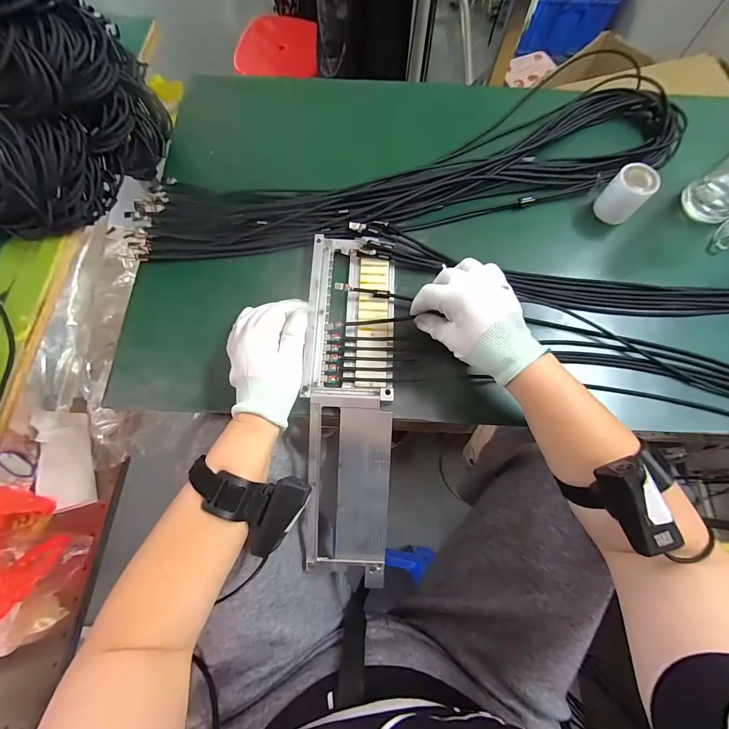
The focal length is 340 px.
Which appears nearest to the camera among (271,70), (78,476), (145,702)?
(145,702)

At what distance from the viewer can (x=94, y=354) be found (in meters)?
0.496

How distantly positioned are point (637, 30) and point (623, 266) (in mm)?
1615

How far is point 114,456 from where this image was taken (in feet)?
2.197

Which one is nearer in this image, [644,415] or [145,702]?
[145,702]

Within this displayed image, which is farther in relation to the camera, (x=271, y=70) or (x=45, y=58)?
(x=271, y=70)

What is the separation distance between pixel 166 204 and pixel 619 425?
1.811ft

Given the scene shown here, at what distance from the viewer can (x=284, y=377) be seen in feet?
1.093

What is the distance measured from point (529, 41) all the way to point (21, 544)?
241.2 centimetres

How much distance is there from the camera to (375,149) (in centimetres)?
66.5

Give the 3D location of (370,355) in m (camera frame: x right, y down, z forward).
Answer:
(0.008, -0.010, 0.382)

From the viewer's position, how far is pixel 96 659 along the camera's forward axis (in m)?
0.244

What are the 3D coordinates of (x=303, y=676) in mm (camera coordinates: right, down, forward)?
(-63, 325, 349)

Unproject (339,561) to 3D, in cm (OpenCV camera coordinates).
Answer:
(-2.8, 22.2, 37.9)

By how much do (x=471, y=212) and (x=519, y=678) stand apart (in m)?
0.540

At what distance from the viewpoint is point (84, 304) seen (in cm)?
48.0

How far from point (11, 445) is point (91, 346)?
32.9 cm

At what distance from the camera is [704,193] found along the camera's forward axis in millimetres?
429

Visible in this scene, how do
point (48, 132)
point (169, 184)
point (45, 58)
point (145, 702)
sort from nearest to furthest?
point (145, 702) < point (45, 58) < point (48, 132) < point (169, 184)

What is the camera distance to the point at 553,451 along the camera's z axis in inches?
12.28

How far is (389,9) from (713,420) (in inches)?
39.57

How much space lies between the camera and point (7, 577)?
0.521 metres

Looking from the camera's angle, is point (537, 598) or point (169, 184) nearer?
point (537, 598)
